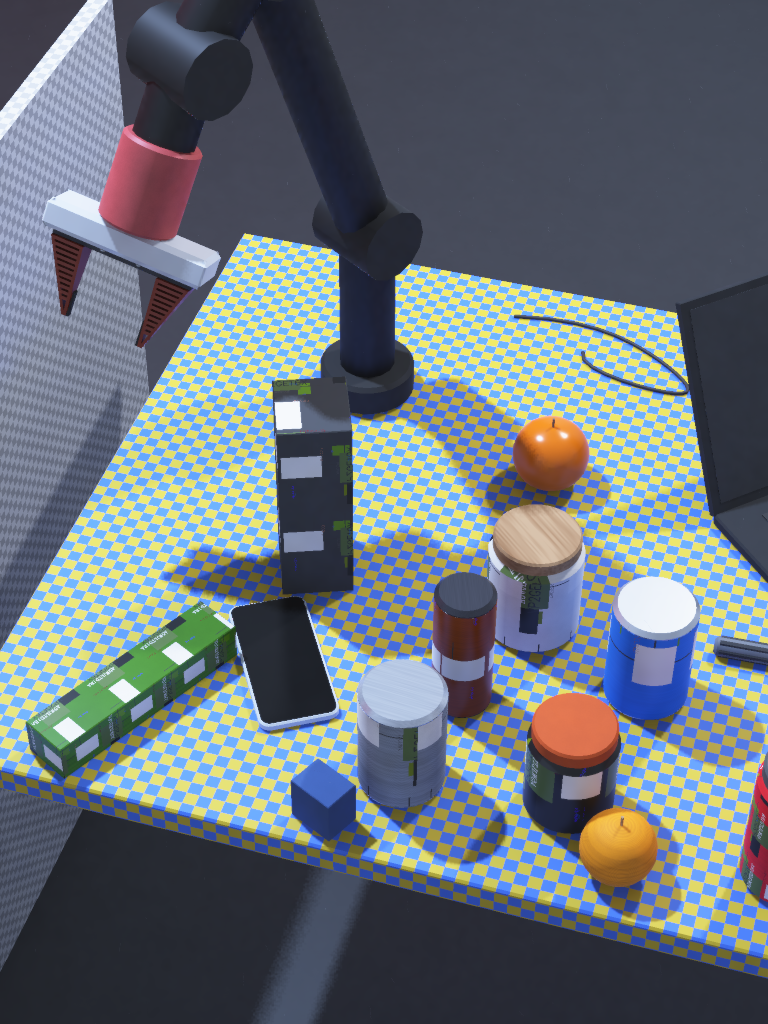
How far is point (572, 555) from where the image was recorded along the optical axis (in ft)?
5.888

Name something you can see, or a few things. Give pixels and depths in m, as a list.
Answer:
- box [131, 689]: 1.777 m

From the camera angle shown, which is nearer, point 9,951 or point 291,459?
point 291,459

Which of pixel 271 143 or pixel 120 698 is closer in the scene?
pixel 120 698

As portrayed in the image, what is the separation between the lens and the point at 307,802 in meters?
1.698

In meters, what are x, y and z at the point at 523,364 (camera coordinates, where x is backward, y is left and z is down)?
(-2.154, -0.145, -0.153)

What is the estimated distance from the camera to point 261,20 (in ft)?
5.699

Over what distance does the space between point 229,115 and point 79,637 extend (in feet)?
6.803

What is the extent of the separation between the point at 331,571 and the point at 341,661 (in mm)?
91

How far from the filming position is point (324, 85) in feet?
5.911

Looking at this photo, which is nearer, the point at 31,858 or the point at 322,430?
the point at 322,430

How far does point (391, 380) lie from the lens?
81.90 inches

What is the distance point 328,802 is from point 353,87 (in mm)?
2388

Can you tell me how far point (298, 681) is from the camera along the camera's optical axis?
1824 mm

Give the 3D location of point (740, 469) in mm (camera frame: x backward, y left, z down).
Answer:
(-1975, -339, -40)

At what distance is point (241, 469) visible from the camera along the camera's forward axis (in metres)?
2.035

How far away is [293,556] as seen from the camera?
187.9 centimetres

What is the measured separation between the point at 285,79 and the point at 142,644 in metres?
0.505
